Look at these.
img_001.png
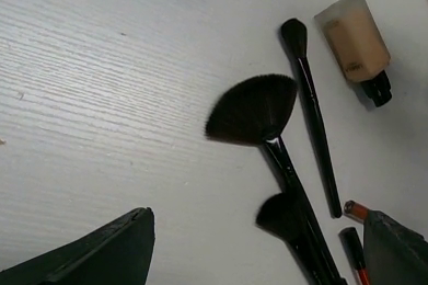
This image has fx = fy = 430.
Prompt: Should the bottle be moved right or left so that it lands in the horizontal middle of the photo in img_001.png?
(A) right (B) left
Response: B

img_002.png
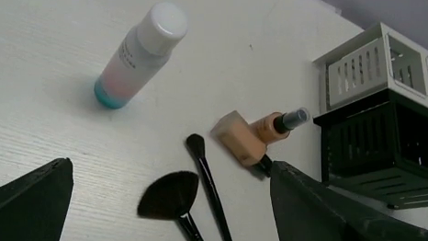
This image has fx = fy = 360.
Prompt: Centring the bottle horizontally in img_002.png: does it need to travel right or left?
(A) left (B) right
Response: B

